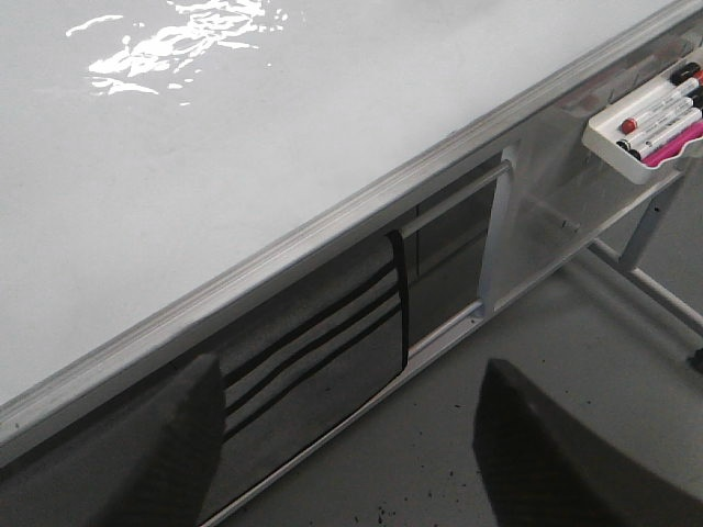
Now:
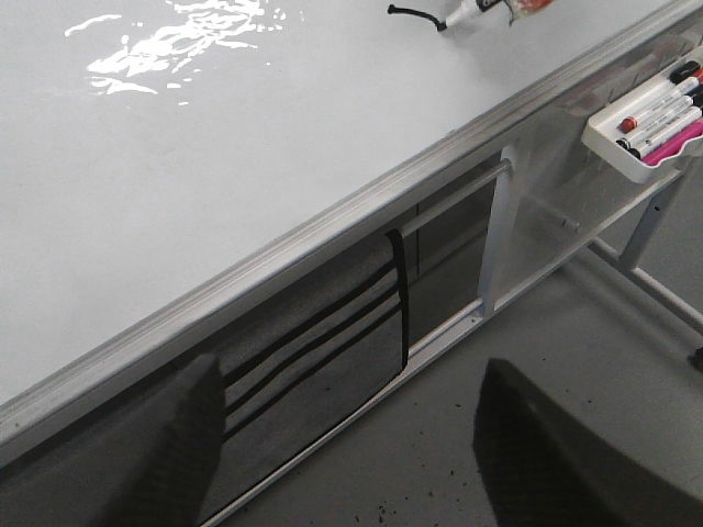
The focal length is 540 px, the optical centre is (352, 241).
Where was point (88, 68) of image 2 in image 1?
[89, 68]
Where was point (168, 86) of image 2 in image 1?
[169, 86]
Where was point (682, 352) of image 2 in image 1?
[681, 354]
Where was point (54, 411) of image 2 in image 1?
[54, 411]
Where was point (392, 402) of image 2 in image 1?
[392, 402]
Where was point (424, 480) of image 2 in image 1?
[424, 481]
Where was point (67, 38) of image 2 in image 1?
[68, 39]
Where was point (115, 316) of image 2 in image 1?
[116, 317]
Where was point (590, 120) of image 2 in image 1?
[590, 121]
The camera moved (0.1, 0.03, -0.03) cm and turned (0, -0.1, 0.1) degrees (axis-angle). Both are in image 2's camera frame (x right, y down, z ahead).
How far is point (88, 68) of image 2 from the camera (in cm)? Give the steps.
Same point in image 1: (89, 68)
Lens distortion: small
Without the rotation = (89, 68) rotated by (0, 0.1, -0.1) degrees = (90, 69)
Parallax in x = 90 - 88 = 2 px, too small to triangulate
Estimated depth ≈ 27.2 cm
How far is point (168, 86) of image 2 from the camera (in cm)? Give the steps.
Same point in image 1: (169, 86)
Lens distortion: small
Without the rotation = (169, 86) rotated by (0, 0.1, -0.1) degrees = (170, 86)
Parallax in x = 170 - 168 = 2 px, too small to triangulate
Estimated depth ≈ 29.2 cm
